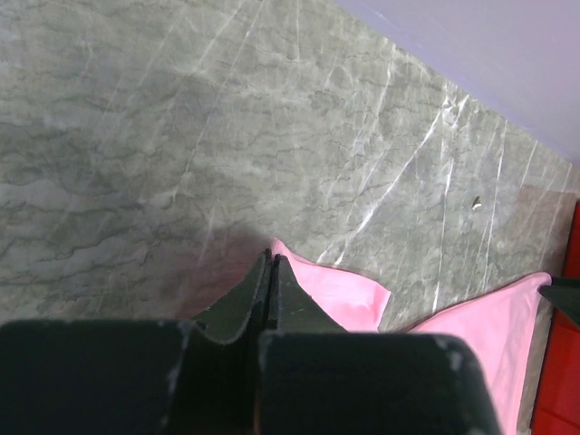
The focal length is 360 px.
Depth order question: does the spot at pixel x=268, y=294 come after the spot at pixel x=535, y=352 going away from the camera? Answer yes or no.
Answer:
No.
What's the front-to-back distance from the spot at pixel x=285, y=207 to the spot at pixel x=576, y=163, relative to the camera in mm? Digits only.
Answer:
301
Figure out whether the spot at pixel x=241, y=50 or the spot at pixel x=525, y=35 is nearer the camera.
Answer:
spot at pixel x=241, y=50
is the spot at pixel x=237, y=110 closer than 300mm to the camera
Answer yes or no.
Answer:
Yes.
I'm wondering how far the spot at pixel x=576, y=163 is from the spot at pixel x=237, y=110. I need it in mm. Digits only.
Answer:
547
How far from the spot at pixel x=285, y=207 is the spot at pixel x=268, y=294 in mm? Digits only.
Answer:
99
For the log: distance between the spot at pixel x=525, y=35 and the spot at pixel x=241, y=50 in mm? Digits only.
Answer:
173
